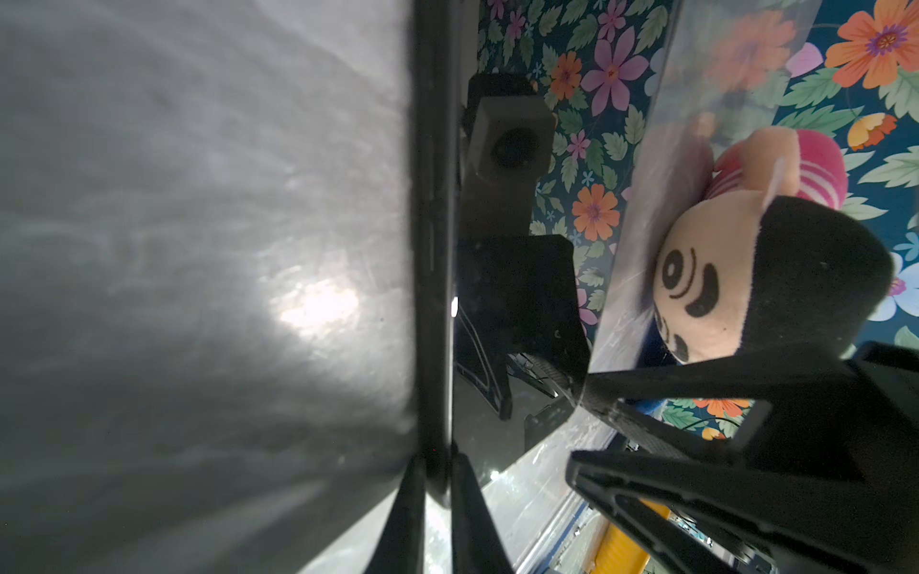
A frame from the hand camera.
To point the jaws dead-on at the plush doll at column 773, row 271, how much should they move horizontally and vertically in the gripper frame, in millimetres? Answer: Right by 162 mm, up by 27 mm
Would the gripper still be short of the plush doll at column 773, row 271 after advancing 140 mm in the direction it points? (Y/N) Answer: N
